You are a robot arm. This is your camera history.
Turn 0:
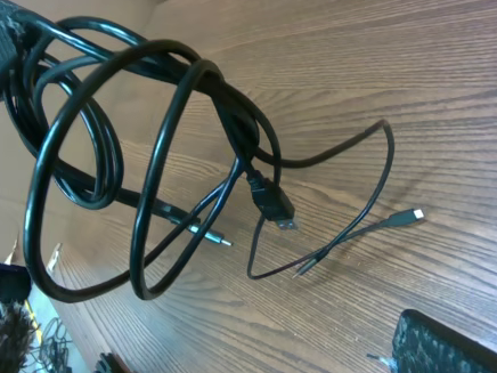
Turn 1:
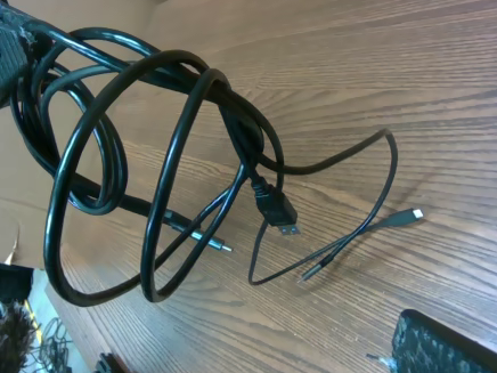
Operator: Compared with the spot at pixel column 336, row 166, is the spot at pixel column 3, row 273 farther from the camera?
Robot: yes
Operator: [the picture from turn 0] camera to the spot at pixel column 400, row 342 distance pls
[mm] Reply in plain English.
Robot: That's 97 millimetres.
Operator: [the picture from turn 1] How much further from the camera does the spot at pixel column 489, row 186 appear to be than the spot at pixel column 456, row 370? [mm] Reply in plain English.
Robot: 246 millimetres.
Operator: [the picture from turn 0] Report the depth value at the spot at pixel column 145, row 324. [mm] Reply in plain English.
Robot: Maybe 576 millimetres.
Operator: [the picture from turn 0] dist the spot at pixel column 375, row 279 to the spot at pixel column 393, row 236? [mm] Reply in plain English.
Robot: Roughly 44 millimetres in a straight line.
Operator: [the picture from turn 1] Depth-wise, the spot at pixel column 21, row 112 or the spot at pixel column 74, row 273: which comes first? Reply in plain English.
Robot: The spot at pixel column 21, row 112 is the nearer one.
